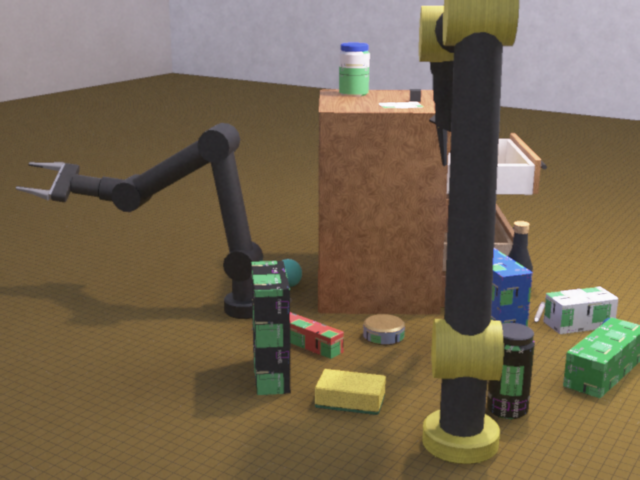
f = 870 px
**Camera distance of the surface at (x=248, y=270)? (Unit: feet)**
6.1

**The box near (x=579, y=309) and the jar near (x=515, y=374): which is further from the camera?**
box

**What's the camera depth reading for the surface at (x=603, y=350)? (Unit: feet)**
5.2

**Range to the surface at (x=354, y=276)? (Unit: feet)**
6.2

**What is the distance between the camera and the surface at (x=609, y=371)? (Unit: feet)**
5.1

